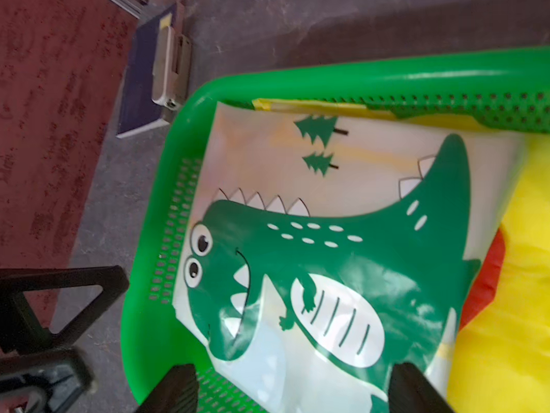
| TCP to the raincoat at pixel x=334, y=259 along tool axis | 12 centimetres |
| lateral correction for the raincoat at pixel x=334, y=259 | Right |
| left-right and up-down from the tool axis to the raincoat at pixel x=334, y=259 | 3 centimetres to the right, 5 centimetres down |
